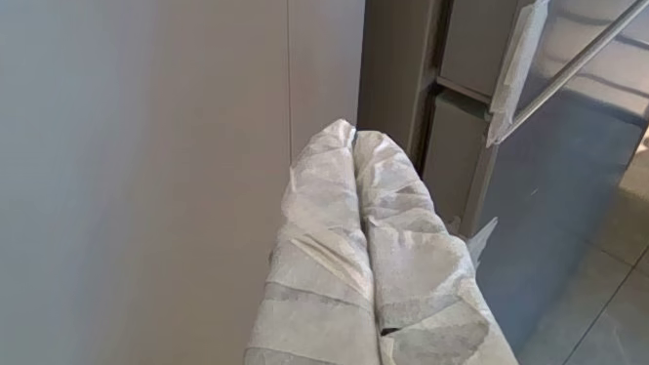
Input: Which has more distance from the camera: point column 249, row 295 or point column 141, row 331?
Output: Point column 249, row 295
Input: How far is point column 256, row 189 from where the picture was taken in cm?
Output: About 38.9 centimeters
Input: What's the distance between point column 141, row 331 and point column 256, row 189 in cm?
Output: About 10.7 centimeters
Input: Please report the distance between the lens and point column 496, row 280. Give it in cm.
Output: About 65.5 centimeters
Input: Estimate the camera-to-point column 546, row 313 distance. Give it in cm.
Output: About 121.2 centimeters
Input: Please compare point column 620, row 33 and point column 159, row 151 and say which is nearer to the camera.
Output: Point column 159, row 151
